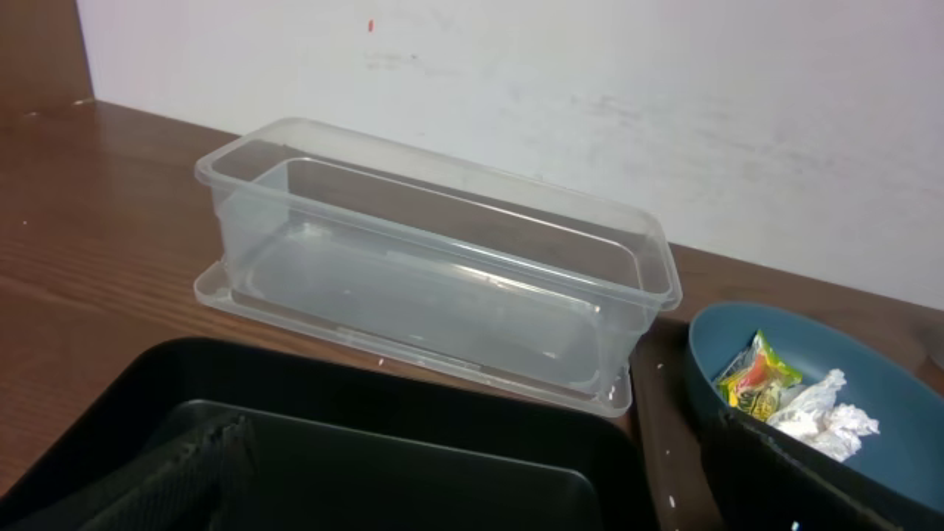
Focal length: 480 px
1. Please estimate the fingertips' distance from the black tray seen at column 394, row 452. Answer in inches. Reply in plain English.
The straight-line distance between the gripper tips and the black tray seen at column 394, row 452 is 7.8 in.
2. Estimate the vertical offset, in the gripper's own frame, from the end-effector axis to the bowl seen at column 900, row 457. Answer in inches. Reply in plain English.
For the arm to point straight at the bowl seen at column 900, row 457, its up/down shift in gripper coordinates is 8.1 in down.
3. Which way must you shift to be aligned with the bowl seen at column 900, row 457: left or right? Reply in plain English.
To line up with the bowl seen at column 900, row 457, the gripper must shift right.
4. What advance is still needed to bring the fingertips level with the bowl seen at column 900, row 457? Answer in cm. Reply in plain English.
The gripper's remaining advance to be level with the bowl seen at column 900, row 457 is 17.9 cm.
